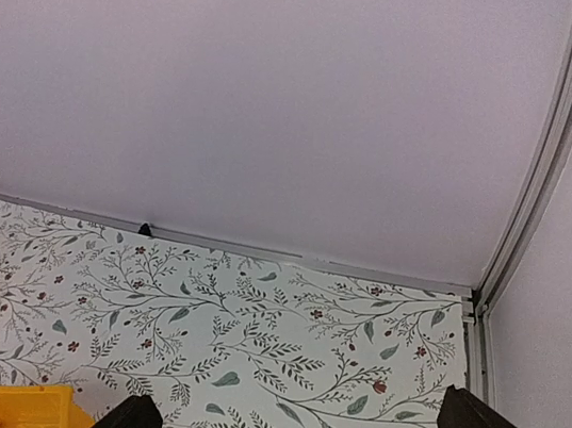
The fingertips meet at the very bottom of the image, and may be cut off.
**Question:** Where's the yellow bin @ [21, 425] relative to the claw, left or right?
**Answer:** left

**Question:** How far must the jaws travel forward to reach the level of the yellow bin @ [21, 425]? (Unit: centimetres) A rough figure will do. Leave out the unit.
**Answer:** 12

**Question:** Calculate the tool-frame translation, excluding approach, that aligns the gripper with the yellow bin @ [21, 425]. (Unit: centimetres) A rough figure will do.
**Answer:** left: 32 / down: 25

